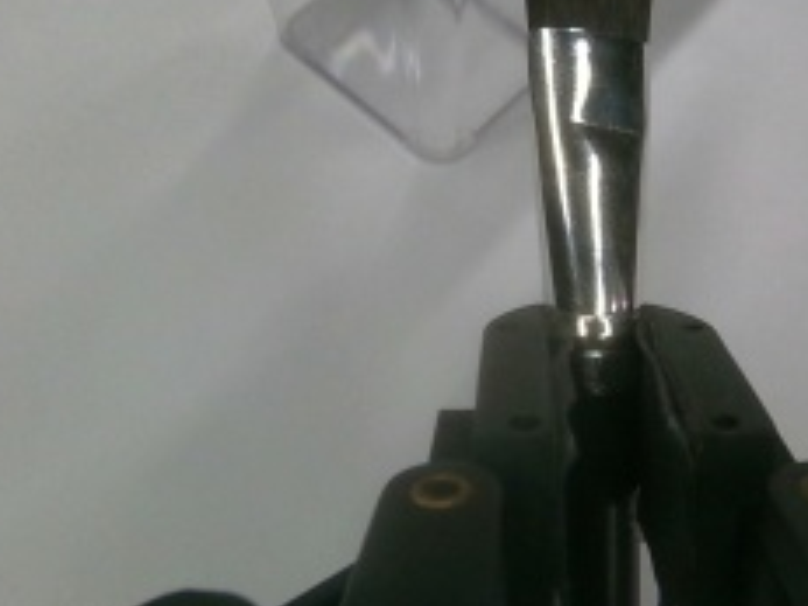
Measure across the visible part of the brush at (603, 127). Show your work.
Actual size ≈ 1.2 cm
Edge pixels: (536, 127), (645, 127)
Size in the image = 645 - 536 = 109 px
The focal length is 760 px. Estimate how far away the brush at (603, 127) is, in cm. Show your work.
Distance from the camera = focal length * actual size / size in the image = 760 * 1.2 / 109 = 8.4 cm
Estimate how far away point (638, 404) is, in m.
0.086
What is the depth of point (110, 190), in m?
0.170
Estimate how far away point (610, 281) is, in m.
0.083
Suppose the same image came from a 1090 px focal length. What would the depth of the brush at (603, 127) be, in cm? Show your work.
Distance from the camera = focal length * actual size / size in the image = 1090 * 1.2 / 109 = 12.0 cm
